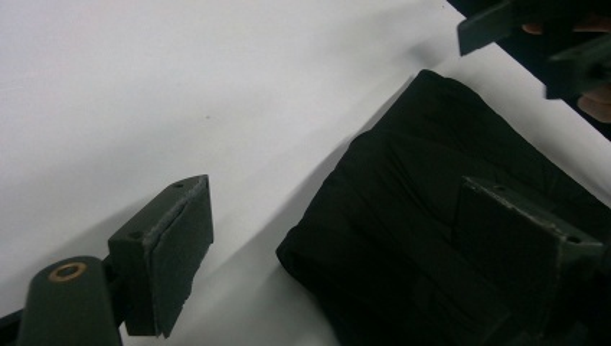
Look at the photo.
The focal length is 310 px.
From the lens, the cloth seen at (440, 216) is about 16 cm away.
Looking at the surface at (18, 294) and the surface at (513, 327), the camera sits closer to the surface at (18, 294).
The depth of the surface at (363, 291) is 11 cm.
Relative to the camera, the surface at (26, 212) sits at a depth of 9 cm.
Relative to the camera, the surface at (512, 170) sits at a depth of 22 cm.
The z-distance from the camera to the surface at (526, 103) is 32 cm.
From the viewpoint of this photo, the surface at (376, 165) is 17 cm away.
